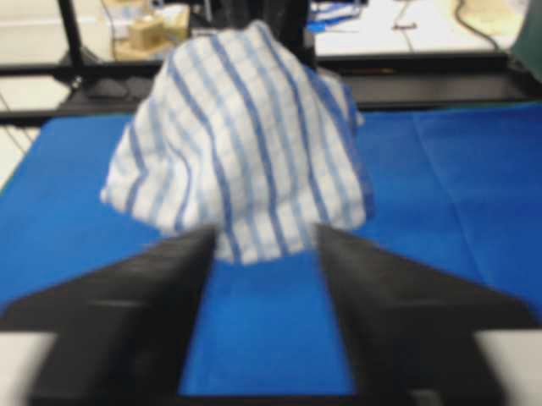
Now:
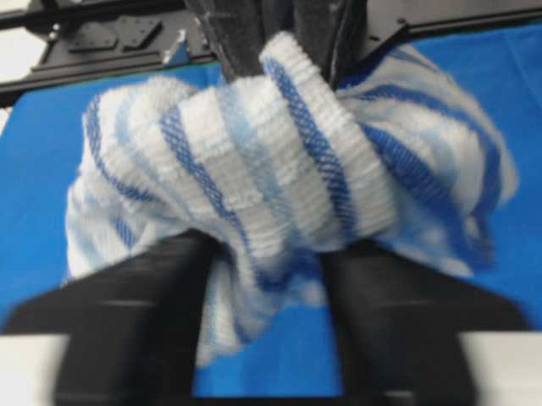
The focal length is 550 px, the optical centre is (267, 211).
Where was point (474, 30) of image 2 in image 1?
[392, 111]
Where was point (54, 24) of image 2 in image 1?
[77, 78]
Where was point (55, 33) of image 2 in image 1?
[77, 83]
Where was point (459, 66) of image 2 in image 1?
[378, 131]
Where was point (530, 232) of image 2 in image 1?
[411, 229]
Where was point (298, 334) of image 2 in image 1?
[247, 276]
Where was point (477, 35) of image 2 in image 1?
[393, 114]
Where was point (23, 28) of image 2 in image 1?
[51, 77]
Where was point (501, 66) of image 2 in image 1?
[407, 134]
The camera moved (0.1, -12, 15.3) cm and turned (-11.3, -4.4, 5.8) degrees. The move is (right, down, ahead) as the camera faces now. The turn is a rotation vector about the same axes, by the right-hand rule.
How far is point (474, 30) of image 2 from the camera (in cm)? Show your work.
Same point in image 1: (392, 111)
Lens distortion: small
Corrected for the turn = (392, 111) rotated by (11.3, 4.4, -5.8) degrees = (429, -26)
Parallax in y = -26 - 30 = -56 px
Pixels from centre = -26 - 211 = -237 px
Depth = (focal length * move down - pixels from centre * move ahead) / parallax = (550 * (-12) - (-237) * 15.3) / (-56) = (-6600 - (-3626.1)) / (-56) = -2973.9 / (-56) = 53.1 cm
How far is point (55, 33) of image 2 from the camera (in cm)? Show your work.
Same point in image 1: (77, 83)
Lens distortion: small
Corrected for the turn = (77, 83) rotated by (11.3, 4.4, -5.8) degrees = (95, -14)
Parallax in y = -14 - 33 = -47 px
Pixels from centre = -14 - 211 = -225 px
Depth = (focal length * move down - pixels from centre * move ahead) / parallax = (550 * (-12) - (-225) * 15.3) / (-47) = (-6600 - (-3442.5)) / (-47) = -3157.5 / (-47) = 67.2 cm
